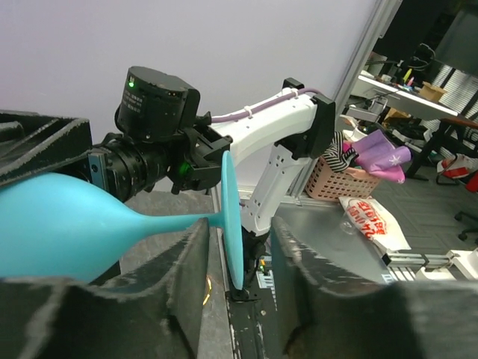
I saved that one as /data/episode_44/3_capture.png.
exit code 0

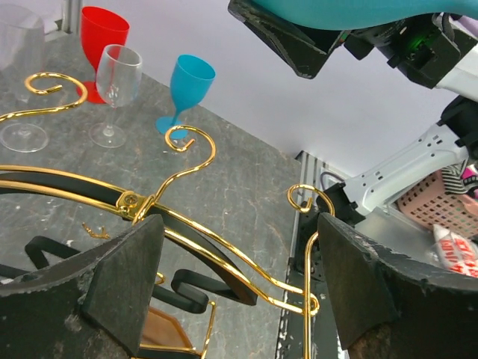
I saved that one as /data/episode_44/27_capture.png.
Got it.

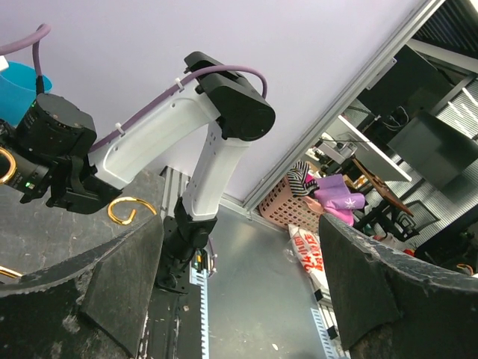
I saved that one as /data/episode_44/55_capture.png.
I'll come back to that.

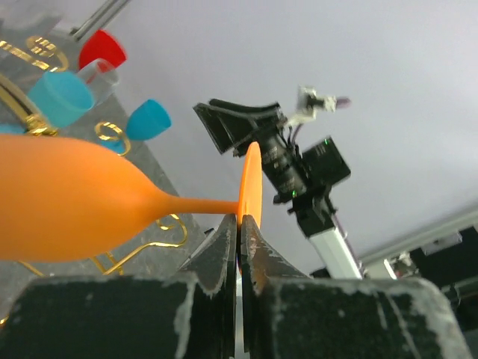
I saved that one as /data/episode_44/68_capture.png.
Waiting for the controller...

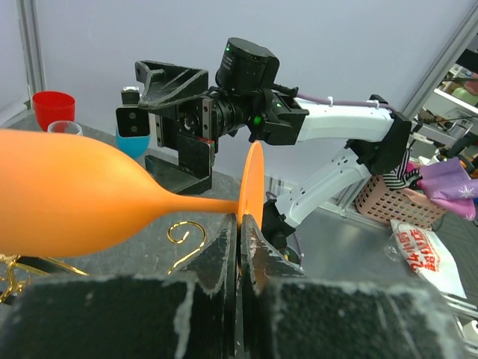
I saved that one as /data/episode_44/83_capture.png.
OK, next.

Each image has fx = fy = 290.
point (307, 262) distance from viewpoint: 741 mm.
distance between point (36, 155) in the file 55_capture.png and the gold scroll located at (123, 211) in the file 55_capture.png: 337 mm.
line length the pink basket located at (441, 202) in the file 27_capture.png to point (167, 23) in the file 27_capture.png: 887 mm.
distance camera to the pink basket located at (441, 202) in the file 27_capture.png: 819 mm.
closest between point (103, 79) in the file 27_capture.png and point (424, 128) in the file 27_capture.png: Point (103, 79) in the file 27_capture.png.
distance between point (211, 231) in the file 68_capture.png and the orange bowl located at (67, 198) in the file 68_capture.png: 829 mm.
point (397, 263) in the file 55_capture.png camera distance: 82 mm.
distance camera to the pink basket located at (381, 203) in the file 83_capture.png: 907 mm.
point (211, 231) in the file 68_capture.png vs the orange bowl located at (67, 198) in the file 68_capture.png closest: The orange bowl located at (67, 198) in the file 68_capture.png.
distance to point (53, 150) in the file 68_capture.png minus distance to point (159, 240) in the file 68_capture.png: -570 mm.
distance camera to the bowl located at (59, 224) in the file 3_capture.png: 146 mm.
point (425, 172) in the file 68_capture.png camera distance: 764 mm.
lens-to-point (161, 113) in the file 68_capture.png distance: 731 mm.
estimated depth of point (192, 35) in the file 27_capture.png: 736 mm.
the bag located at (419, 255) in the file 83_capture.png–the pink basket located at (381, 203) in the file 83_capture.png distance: 181 mm.
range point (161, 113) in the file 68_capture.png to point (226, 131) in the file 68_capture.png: 372 mm.
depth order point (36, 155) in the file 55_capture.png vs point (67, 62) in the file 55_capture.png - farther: Point (67, 62) in the file 55_capture.png.
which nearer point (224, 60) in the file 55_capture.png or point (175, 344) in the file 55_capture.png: Point (175, 344) in the file 55_capture.png.
